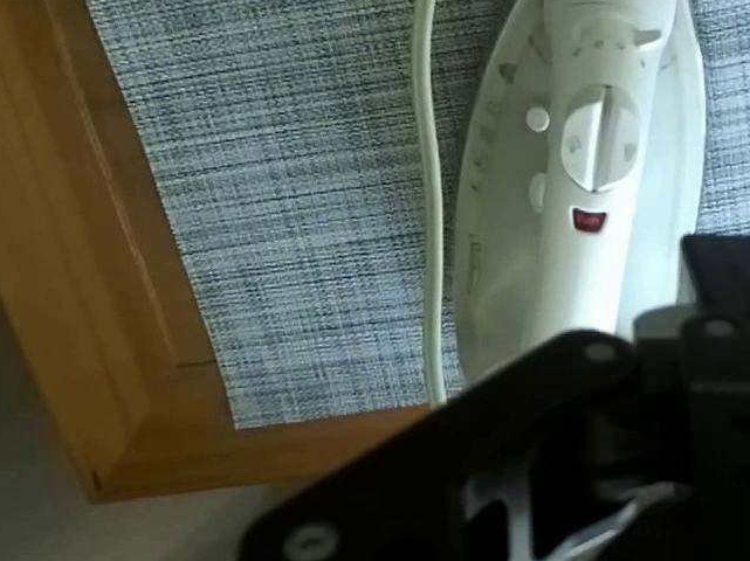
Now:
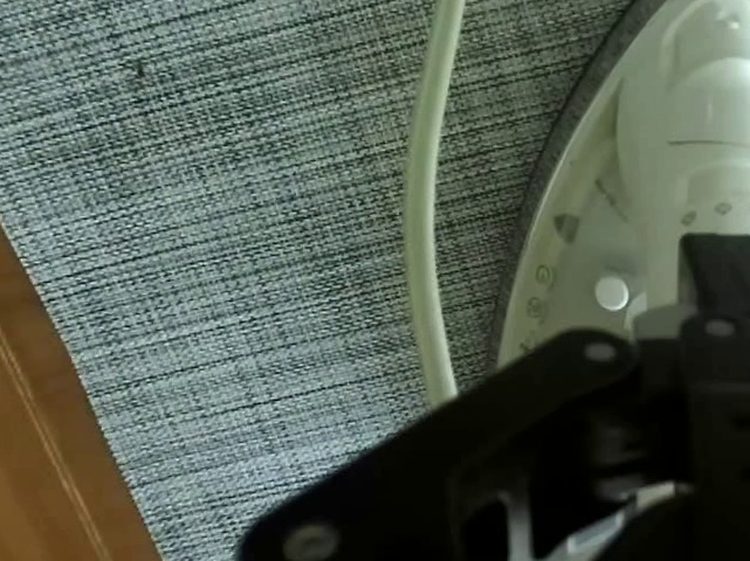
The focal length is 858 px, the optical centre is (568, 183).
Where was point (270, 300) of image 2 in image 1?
[300, 117]
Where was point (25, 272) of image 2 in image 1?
[115, 78]
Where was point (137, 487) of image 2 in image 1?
[186, 255]
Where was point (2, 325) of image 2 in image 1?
[94, 118]
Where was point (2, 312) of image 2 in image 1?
[95, 108]
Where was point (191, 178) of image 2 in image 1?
[247, 16]
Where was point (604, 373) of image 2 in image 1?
on the gripper
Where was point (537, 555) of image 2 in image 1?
on the gripper
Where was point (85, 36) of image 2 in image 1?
out of view
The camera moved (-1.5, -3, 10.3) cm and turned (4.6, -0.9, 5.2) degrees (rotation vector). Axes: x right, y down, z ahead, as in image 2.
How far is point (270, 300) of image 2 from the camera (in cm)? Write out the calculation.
In image 1: (300, 117)
Lens distortion: small
Corrected for the turn = (300, 117) rotated by (-4.6, 0.9, -5.2) degrees = (313, 210)
Disparity in y = 210 - 300 = -90 px
Pixels from centre = 210 - 183 = 27 px
Depth = (focal length × move down - pixels from centre × move ahead) / disparity = (858 × (-3) - 27 × 10.3) / (-90) = (-2574 - 278.1) / (-90) = -2852.1 / (-90) = 31.7 cm
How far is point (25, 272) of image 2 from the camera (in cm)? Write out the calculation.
In image 1: (115, 78)
Lens distortion: small
Corrected for the turn = (115, 78) rotated by (-4.6, 0.9, -5.2) degrees = (130, 188)
Disparity in x = 130 - 25 = 105 px
Pixels from centre = 130 - 568 = -438 px
Depth = (focal length × move right - pixels from centre × move ahead) / disparity = (858 × (-1.5) - (-438) × 10.3) / 105 = (-1287 - (-4511.4)) / 105 = 3224.4 / 105 = 30.7 cm
